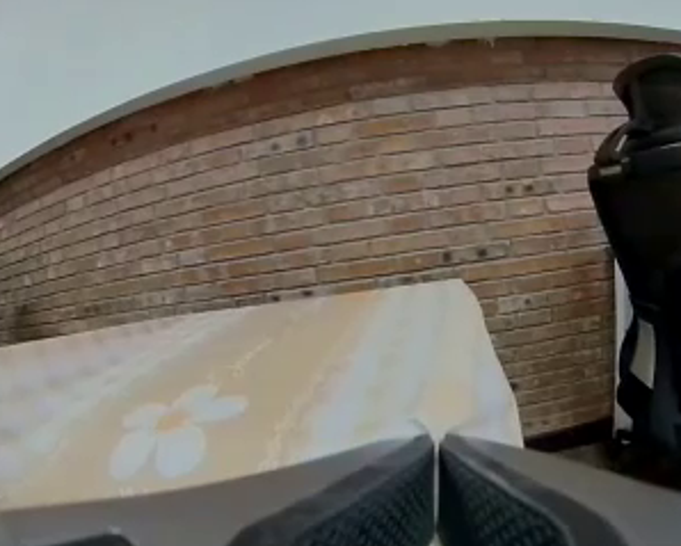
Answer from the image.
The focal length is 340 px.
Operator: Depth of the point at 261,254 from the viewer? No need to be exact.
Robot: 120 cm
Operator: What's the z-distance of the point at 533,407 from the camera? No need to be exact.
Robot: 110 cm
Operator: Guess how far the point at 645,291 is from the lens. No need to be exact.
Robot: 61 cm
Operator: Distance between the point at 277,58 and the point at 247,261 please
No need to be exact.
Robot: 66 cm
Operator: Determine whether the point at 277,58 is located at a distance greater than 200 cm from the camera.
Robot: No
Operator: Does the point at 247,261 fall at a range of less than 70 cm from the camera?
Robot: No
